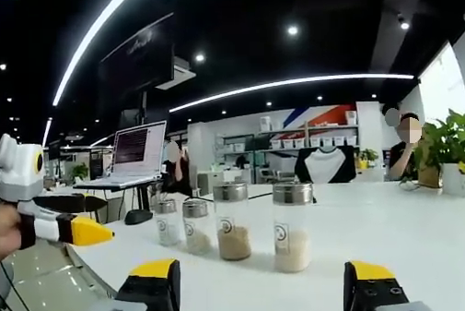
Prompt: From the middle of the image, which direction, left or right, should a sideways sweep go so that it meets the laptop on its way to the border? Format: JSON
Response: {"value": "left"}

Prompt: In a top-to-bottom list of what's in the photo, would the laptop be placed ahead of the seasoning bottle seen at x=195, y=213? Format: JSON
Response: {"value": "yes"}

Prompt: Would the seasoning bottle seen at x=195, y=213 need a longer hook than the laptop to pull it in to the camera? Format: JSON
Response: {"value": "no"}

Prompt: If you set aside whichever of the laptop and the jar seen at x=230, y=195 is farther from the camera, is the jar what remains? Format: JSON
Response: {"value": "yes"}

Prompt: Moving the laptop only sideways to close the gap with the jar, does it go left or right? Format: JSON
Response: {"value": "right"}

